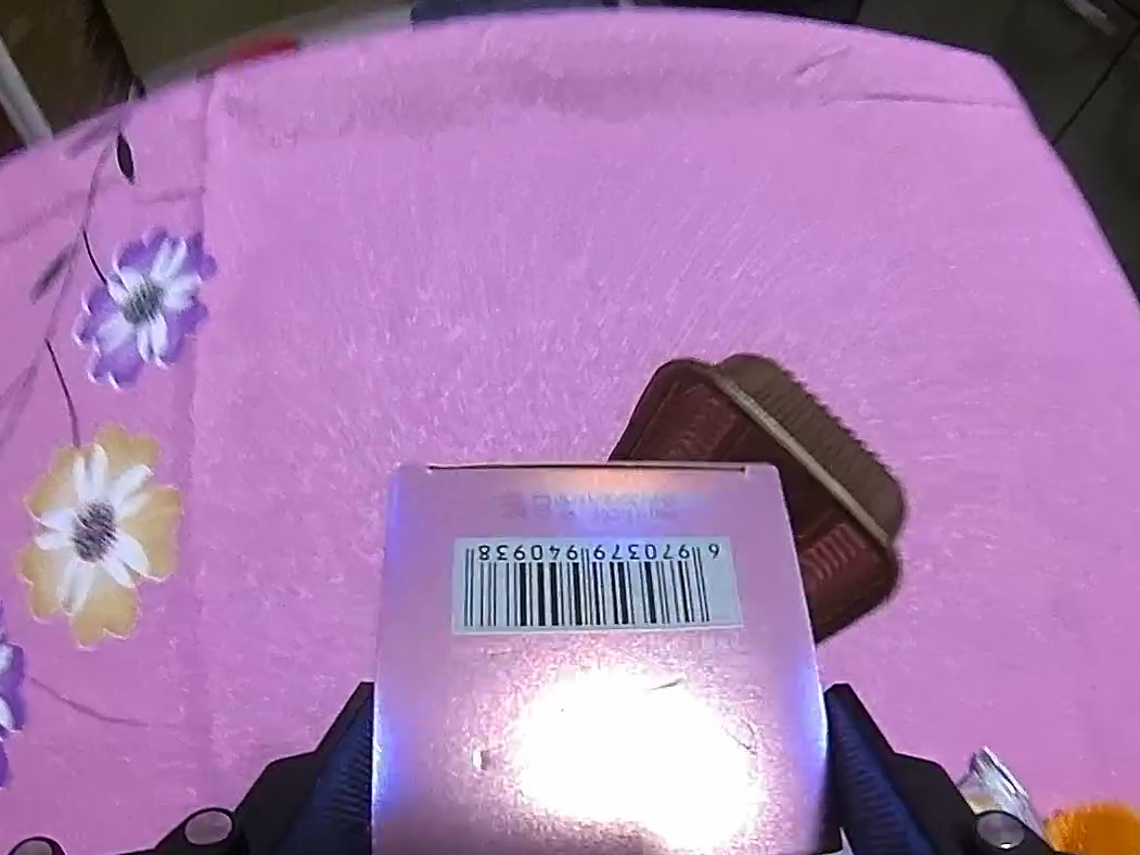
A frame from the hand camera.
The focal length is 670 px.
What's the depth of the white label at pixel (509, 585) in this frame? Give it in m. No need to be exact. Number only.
0.10
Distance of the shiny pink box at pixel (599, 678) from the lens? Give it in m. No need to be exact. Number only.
0.10
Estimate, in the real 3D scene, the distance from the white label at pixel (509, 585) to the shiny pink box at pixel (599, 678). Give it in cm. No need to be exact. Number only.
2
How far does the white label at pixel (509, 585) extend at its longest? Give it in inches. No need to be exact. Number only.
2
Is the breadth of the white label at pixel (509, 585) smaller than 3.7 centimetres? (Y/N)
Y.
